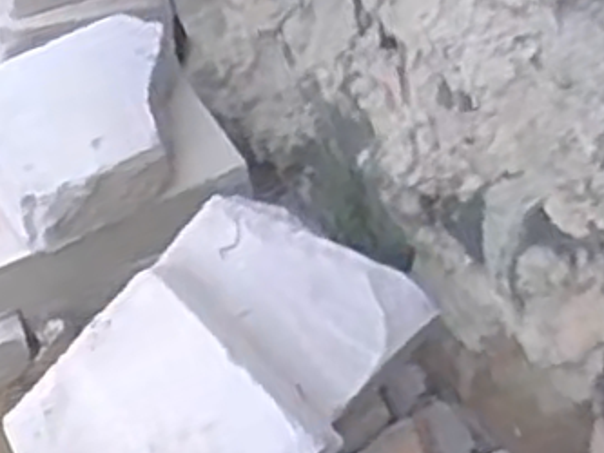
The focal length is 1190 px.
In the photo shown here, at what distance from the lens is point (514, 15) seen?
0.89 m

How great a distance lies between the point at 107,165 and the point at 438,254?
12.14 inches

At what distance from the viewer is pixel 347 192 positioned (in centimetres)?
119.3

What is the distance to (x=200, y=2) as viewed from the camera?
1.34m

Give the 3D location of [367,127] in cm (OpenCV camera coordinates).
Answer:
(6.0, -9.2, 110.8)

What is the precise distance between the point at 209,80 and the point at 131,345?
486 mm

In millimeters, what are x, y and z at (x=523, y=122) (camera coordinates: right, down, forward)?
(164, -79, 912)

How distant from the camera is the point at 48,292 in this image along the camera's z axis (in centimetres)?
117.0

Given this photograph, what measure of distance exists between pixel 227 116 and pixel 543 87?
51.6cm

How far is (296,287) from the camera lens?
1.00 m

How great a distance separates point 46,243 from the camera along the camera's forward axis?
110.7 centimetres

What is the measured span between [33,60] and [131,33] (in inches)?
4.10

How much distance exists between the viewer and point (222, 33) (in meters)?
1.32

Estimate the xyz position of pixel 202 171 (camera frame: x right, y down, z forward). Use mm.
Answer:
(-102, -57, 1211)

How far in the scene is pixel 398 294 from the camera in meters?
0.98

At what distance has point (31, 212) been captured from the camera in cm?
108.8
